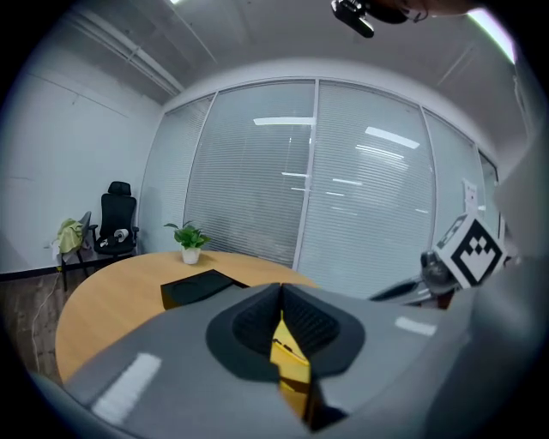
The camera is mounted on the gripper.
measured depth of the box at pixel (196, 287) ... 30.8 centimetres
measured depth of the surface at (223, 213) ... 102.1 centimetres
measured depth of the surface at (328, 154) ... 85.8 centimetres
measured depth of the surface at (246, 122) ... 100.0 centimetres
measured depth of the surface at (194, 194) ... 109.3 centimetres
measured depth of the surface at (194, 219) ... 108.7 centimetres
